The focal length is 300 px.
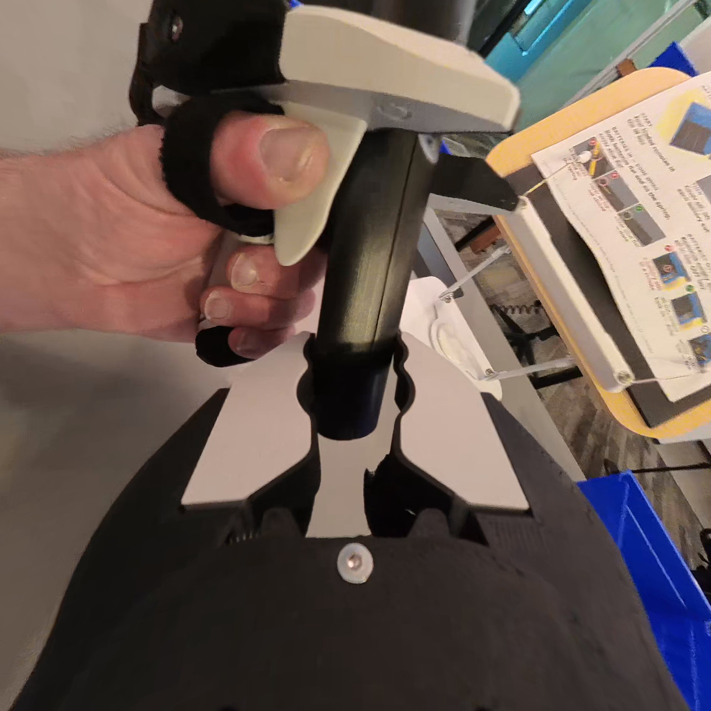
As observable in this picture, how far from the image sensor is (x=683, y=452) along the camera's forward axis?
3804mm

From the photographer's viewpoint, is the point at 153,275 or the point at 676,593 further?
the point at 676,593

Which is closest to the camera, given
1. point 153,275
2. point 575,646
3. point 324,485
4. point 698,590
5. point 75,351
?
point 575,646

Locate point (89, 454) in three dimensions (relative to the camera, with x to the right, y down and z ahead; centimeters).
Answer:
(-15.9, 5.9, 17.8)

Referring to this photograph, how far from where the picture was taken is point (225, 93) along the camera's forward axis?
8.0 cm

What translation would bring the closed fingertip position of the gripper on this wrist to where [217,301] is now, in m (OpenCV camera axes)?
(-0.059, -0.014, -0.016)

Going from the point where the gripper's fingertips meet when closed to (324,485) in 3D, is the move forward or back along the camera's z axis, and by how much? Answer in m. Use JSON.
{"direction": "forward", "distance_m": 0.111}

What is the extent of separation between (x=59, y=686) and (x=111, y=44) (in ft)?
1.60

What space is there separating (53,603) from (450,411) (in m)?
0.22

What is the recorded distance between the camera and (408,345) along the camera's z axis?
0.12 meters

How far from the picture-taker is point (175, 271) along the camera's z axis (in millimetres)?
133

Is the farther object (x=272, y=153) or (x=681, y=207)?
(x=681, y=207)

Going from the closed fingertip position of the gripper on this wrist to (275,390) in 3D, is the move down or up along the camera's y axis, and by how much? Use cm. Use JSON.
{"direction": "down", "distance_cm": 1.9}

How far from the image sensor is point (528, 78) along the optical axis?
4464mm

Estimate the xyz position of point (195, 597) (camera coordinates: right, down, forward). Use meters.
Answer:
(-0.024, 0.037, 0.045)

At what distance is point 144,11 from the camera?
1.143ft

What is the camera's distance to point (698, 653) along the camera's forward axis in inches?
14.00

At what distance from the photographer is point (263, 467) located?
6.9cm

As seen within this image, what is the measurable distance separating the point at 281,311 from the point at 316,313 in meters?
0.18

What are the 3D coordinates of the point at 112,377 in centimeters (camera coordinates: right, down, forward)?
(-16.2, 1.5, 19.9)

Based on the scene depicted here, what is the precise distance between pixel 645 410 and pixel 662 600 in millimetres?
344

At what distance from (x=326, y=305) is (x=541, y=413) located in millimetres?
571

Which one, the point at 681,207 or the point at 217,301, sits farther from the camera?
the point at 681,207

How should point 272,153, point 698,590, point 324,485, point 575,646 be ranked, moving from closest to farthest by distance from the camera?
1. point 575,646
2. point 272,153
3. point 324,485
4. point 698,590

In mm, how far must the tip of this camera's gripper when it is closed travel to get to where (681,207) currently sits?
372

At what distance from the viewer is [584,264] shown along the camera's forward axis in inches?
11.57

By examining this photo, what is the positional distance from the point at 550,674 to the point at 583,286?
13.36 inches
